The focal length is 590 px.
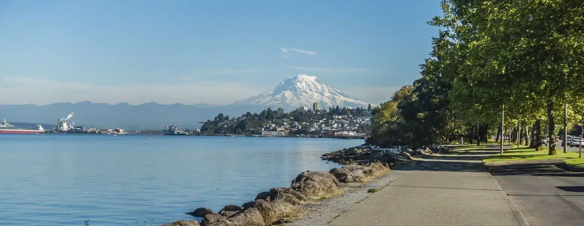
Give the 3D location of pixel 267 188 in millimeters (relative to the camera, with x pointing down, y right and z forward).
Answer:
(3769, -1225, 29531)

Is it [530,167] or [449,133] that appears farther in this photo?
[449,133]

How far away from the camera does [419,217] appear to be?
1269 cm

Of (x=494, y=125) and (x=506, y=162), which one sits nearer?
(x=506, y=162)

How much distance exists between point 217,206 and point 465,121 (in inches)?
1929

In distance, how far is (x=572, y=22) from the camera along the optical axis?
24344 mm

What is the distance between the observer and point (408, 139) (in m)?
78.0

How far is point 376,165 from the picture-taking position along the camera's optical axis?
2695 centimetres

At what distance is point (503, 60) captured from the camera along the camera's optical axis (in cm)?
2530

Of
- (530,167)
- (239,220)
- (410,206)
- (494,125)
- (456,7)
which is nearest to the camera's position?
(239,220)

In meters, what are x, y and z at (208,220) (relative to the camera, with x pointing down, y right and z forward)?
(2.28, -1.76, 12.57)

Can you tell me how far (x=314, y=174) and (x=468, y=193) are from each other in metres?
5.49

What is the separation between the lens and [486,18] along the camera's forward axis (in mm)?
33875

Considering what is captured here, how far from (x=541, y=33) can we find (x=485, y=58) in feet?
12.8

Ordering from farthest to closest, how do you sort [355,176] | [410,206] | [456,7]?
[456,7] → [355,176] → [410,206]

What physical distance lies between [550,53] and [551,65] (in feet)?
2.87

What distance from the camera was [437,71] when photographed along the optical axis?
3869 cm

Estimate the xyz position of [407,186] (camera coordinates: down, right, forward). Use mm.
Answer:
(2423, 3831, 19672)

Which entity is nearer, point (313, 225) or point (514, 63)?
point (313, 225)

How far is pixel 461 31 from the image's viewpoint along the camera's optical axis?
120ft

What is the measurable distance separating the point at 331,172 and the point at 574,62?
10707mm

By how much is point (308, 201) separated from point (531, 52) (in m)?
13.6

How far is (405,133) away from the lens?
3049 inches
